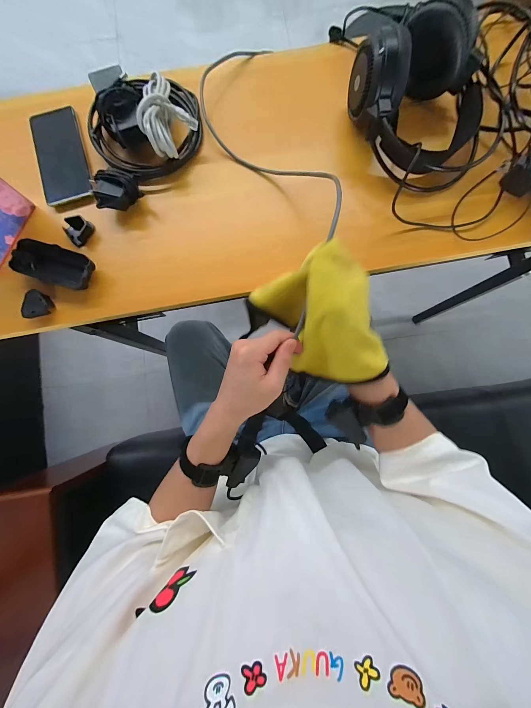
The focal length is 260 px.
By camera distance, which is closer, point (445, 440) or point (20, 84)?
point (445, 440)

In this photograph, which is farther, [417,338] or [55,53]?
[55,53]

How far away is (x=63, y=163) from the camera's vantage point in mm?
408

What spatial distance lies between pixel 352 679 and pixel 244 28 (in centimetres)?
218.2

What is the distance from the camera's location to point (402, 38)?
0.320 m

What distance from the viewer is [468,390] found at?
2.498 feet

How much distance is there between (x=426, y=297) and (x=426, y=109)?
0.712 metres

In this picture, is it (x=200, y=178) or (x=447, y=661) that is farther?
(x=200, y=178)

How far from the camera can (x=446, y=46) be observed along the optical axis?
1.150ft

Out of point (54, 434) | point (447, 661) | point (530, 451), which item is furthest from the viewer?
point (54, 434)

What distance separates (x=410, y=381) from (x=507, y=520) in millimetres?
959

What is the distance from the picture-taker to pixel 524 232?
40.4 centimetres

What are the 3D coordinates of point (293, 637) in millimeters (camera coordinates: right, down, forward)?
(19, 187, 173)

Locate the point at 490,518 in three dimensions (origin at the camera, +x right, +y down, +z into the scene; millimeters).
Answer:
(226, 165, 264)

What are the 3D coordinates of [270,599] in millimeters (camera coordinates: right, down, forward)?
(3, 185, 199)

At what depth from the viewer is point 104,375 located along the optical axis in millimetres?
1135

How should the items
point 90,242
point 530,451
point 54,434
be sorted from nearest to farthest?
point 90,242 → point 530,451 → point 54,434

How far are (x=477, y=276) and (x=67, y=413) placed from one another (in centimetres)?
156.3

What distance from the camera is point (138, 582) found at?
0.252m

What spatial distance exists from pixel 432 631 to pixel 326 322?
0.794ft

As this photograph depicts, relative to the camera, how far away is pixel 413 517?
264 millimetres

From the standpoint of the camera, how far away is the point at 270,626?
18.1 centimetres

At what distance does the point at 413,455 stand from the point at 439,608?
18.1cm
